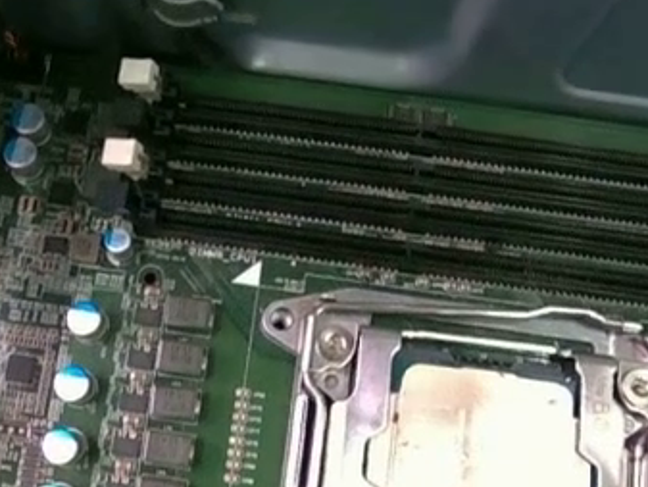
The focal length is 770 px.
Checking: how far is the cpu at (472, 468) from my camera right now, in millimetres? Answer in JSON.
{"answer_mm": 168}
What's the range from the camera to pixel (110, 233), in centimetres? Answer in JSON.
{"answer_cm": 17.4}
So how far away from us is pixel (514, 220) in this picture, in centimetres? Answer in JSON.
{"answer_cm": 19.3}
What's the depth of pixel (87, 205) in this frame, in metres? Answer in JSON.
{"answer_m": 0.184}
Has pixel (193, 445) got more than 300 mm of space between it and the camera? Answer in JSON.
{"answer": false}
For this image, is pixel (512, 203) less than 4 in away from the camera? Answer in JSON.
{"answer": false}
